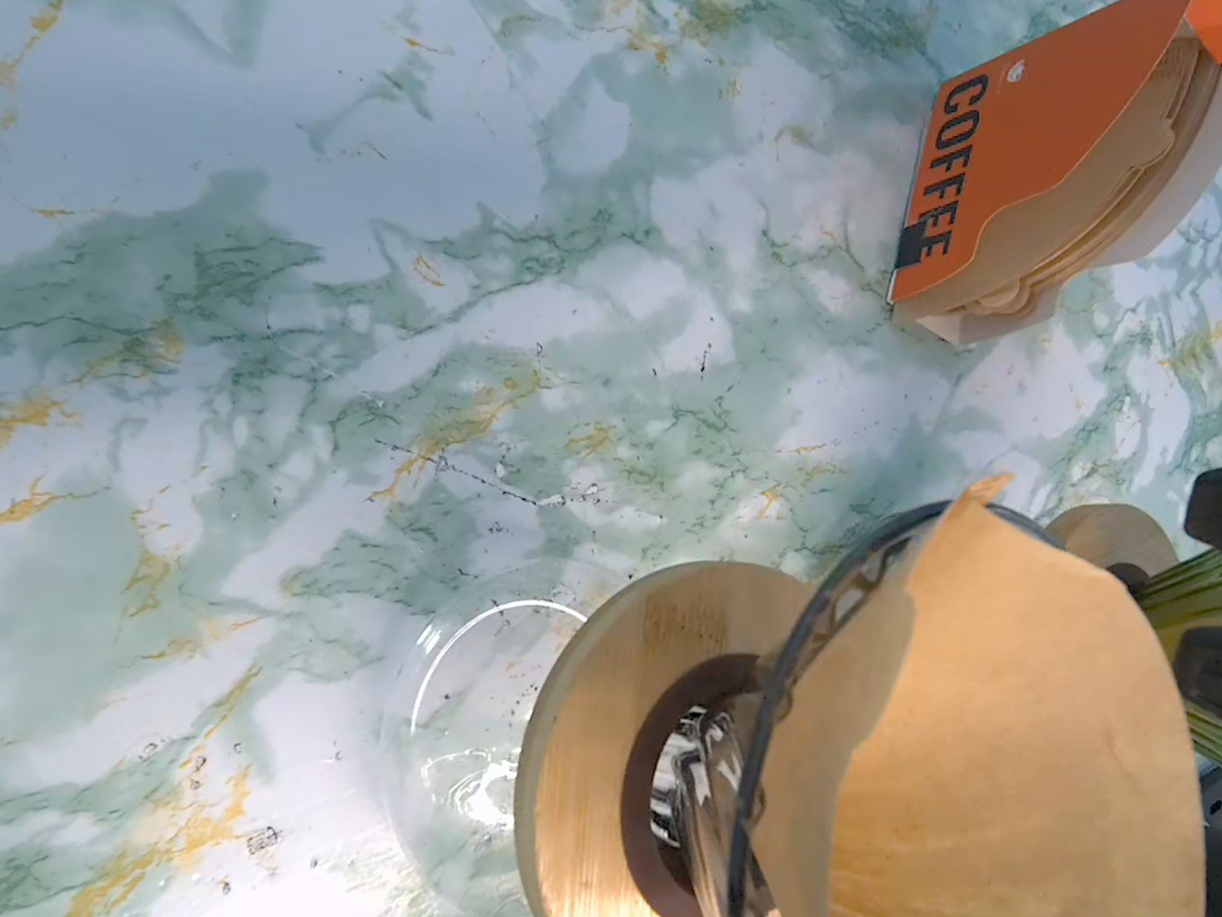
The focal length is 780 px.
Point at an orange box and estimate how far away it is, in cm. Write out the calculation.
Pixel: (1079, 138)
Endpoints: (1015, 49), (1117, 261)
Size in the image = √((1117 − 1015)² + (261 − 49)²) = 235 px
Actual size ≈ 10.1 cm
Depth = focal length × actual size / size in the image = 780 × 10.1 / 235 = 33.5 cm
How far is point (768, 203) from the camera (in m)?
0.342
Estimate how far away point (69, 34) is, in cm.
22.1
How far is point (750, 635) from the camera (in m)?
0.185
